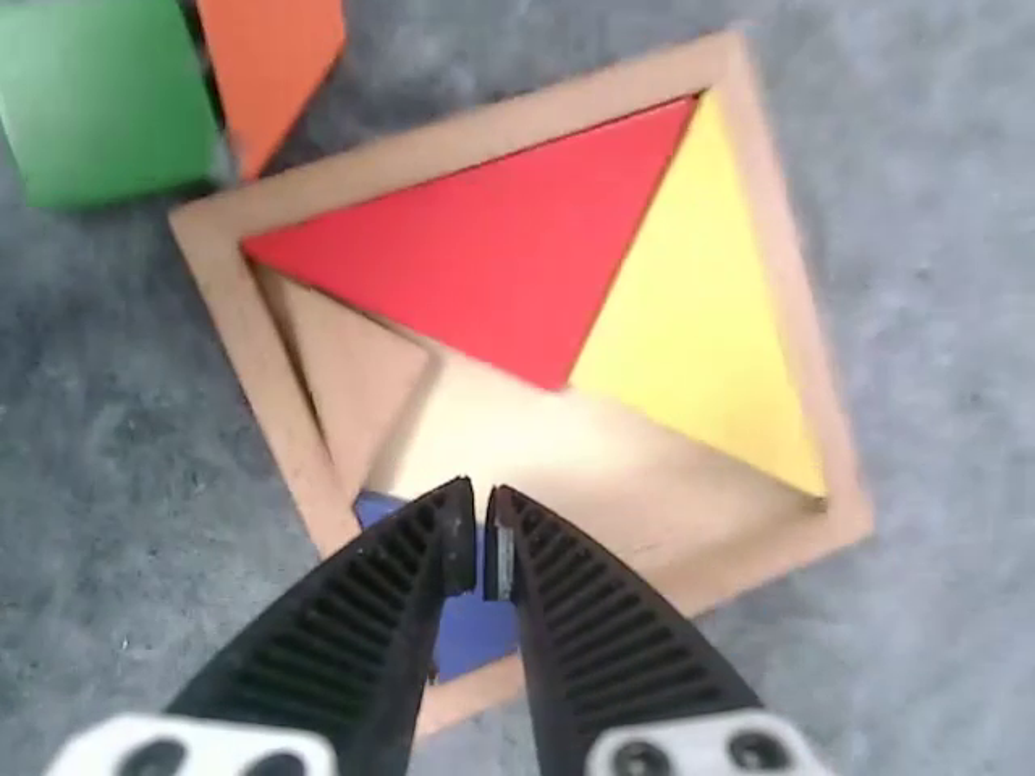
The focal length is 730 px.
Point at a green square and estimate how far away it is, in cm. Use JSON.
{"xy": [105, 109], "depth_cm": 12.8}
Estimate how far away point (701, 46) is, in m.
0.153
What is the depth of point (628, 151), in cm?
15.1
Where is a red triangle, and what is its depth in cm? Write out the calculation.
Location: (494, 257)
Opposite edges: (467, 170), (536, 384)
Span in the image = √((536 − 467)² + (384 − 170)²) = 225 px
Physical span ≈ 4.5 cm
Depth = focal length × physical span / span in the image = 730 × 4.5 / 225 = 14.6 cm
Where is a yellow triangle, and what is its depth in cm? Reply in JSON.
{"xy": [684, 348], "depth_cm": 16.0}
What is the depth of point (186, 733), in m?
0.071
